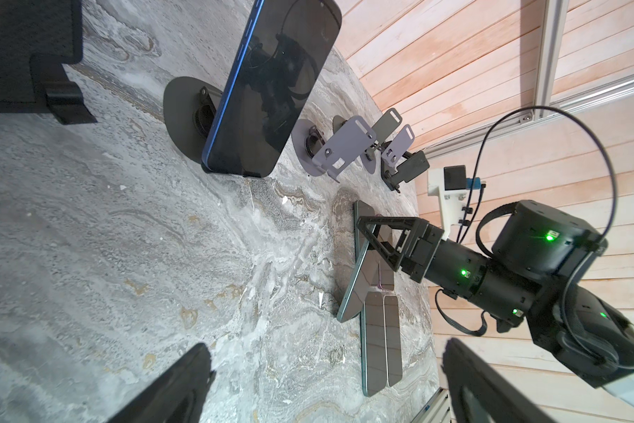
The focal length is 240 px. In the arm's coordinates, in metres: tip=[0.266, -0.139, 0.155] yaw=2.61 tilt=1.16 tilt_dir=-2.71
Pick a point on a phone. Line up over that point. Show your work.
Phone: pixel (292, 30)
Going straight down, the gripper lands at: (175, 337)
Gap right in the image ≈ -0.016 m, after correcting for the viewing angle (in raw pixels, the point is right of the landing spot)
Gap up in the image ≈ 0.182 m
Image right, in the arm's axes = (cos(yaw), sin(yaw)) = (cos(2.61), sin(2.61)) = (-0.862, 0.507)
Image up, in the arm's axes = (-sin(yaw), cos(yaw)) = (-0.507, -0.862)
Move = gap right × image right + gap up × image up = -0.016 × (-0.862, 0.507) + 0.182 × (-0.507, -0.862) = (-0.078, -0.165) m
Goal = tip + move = (0.266, -0.139) + (-0.078, -0.165) = (0.188, -0.304) m
Length of the move = √((-0.078)² + (-0.165)²) = 0.183 m
Already lined up (within 0.02 m)? 0.183 ≥ 0.02, so no
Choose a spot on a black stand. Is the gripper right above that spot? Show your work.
Black stand: pixel (191, 96)
Going straight down, the gripper lands at: (175, 337)
Gap right in the image ≈ -0.032 m, after correcting for the viewing angle (in raw pixels, the point is right of the landing spot)
Gap up in the image ≈ 0.187 m
Image right, in the arm's axes = (cos(yaw), sin(yaw)) = (cos(2.61), sin(2.61)) = (-0.862, 0.507)
Image up, in the arm's axes = (-sin(yaw), cos(yaw)) = (-0.507, -0.862)
Move = gap right × image right + gap up × image up = -0.032 × (-0.862, 0.507) + 0.187 × (-0.507, -0.862) = (-0.067, -0.177) m
Goal = tip + move = (0.266, -0.139) + (-0.067, -0.177) = (0.199, -0.316) m
Length of the move = √((-0.067)² + (-0.177)²) = 0.189 m
Lined up (within 0.02 m)? 0.189 ≥ 0.02, so no
